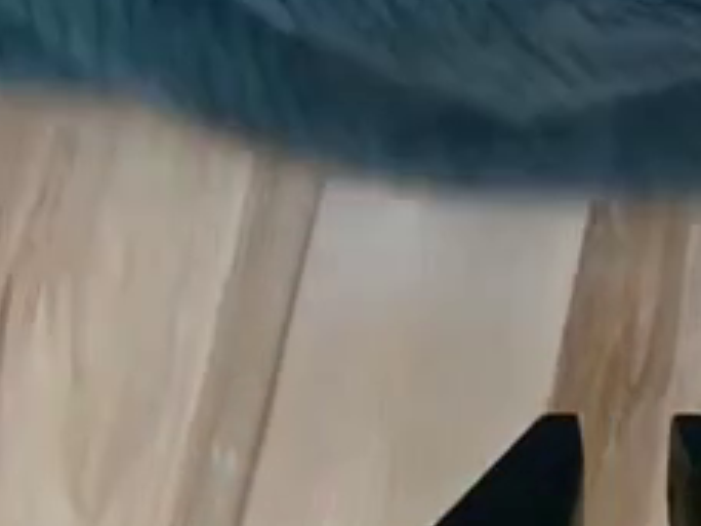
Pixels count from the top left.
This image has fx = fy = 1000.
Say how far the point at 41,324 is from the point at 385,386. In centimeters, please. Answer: 8.5 centimetres.
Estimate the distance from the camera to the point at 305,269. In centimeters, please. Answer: 25.9 centimetres.
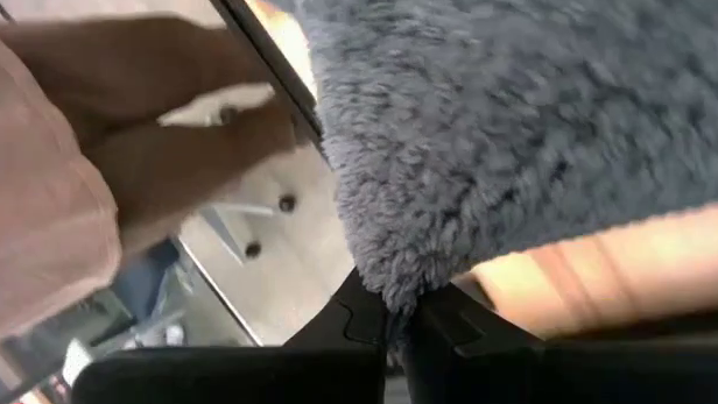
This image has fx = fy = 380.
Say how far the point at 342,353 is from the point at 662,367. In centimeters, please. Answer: 3.0 centimetres.
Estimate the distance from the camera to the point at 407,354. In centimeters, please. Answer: 8.3 centimetres.
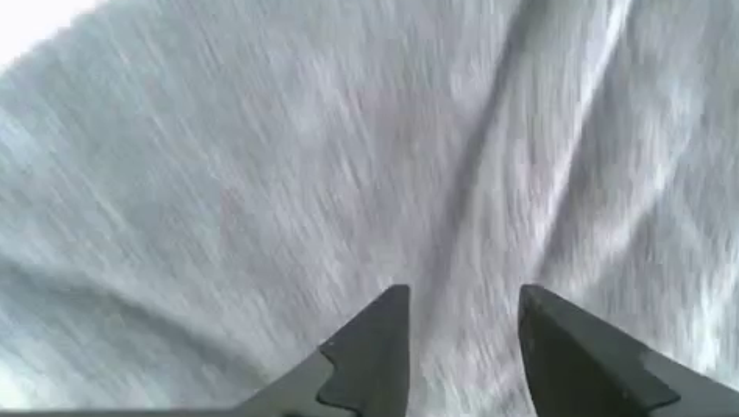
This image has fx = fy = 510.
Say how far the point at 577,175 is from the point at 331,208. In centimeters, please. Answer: 10.7 centimetres.
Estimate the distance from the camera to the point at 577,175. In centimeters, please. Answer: 21.2 centimetres.
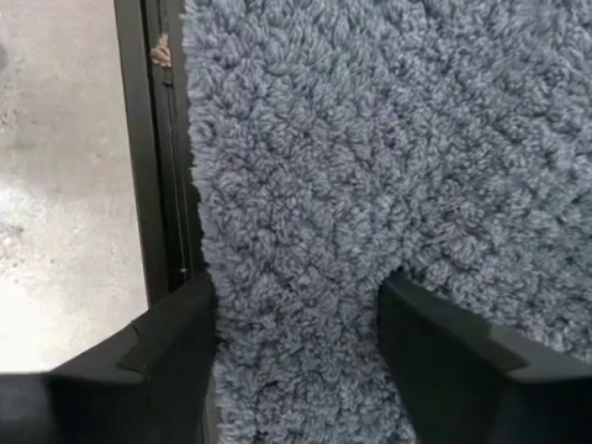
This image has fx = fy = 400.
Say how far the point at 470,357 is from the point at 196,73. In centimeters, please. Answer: 7.5 centimetres.
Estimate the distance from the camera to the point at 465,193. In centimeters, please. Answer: 10.0 centimetres.
